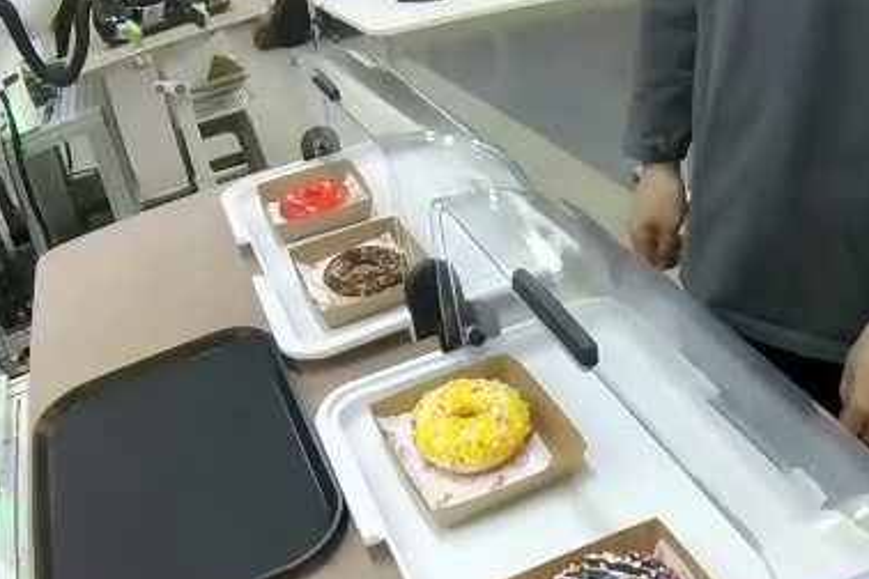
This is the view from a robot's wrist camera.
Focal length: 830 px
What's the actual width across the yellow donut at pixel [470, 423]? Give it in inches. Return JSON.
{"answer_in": 3.5}
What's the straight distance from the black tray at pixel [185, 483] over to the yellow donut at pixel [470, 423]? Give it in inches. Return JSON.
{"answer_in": 10.0}
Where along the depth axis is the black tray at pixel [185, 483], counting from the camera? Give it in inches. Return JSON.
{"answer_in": 25.6}
